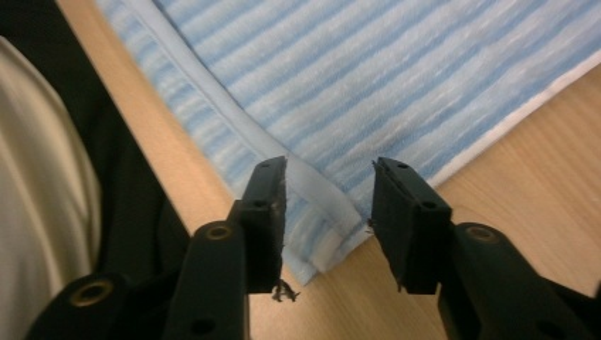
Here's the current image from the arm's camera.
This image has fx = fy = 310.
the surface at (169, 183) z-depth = 179 mm
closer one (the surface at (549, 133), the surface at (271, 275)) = the surface at (271, 275)
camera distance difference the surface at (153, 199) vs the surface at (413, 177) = 124 mm
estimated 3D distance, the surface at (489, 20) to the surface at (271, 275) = 204 mm
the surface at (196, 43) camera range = 198 mm
